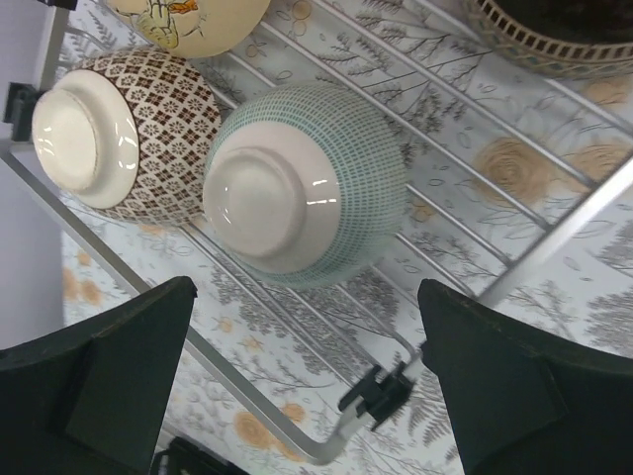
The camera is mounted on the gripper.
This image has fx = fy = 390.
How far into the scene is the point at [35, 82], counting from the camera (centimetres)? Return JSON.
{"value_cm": 25.6}
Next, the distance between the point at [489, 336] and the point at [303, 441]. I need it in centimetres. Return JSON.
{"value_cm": 14.9}
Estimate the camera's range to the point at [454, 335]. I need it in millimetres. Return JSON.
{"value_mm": 114}
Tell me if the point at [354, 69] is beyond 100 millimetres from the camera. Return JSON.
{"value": true}
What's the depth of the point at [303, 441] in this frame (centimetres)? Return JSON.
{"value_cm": 20.6}
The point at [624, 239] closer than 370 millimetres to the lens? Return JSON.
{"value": true}
